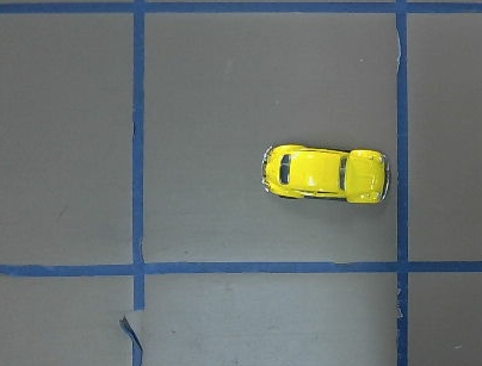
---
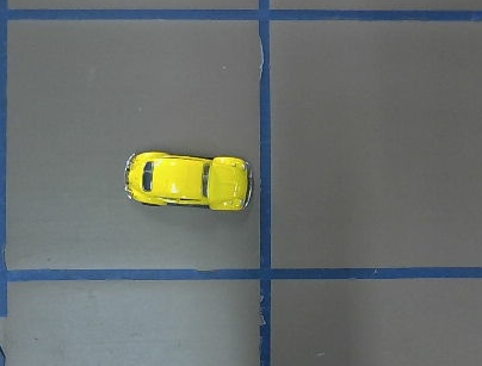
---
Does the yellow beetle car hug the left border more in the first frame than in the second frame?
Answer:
no
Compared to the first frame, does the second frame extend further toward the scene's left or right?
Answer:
right
